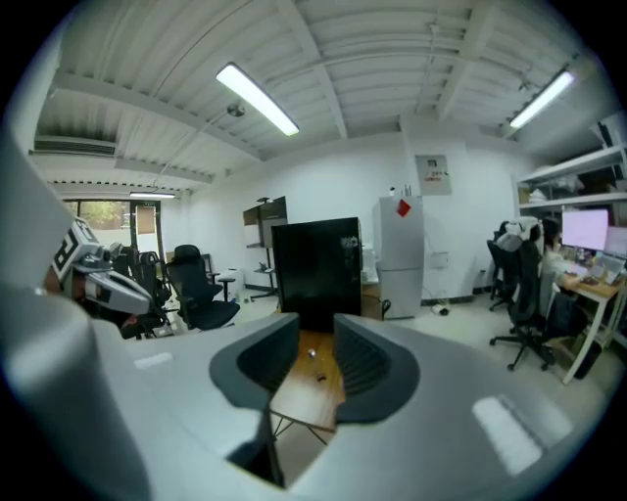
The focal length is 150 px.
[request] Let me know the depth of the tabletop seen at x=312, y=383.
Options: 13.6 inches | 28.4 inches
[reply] 13.6 inches
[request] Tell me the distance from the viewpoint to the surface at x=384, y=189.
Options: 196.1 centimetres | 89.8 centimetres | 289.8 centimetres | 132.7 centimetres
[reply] 196.1 centimetres
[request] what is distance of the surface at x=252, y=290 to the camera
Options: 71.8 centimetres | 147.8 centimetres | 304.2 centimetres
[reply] 304.2 centimetres
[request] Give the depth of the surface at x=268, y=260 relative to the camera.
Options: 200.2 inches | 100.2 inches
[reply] 100.2 inches
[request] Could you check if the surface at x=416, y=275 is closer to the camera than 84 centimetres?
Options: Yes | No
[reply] No
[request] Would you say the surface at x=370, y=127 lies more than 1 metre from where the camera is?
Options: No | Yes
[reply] Yes
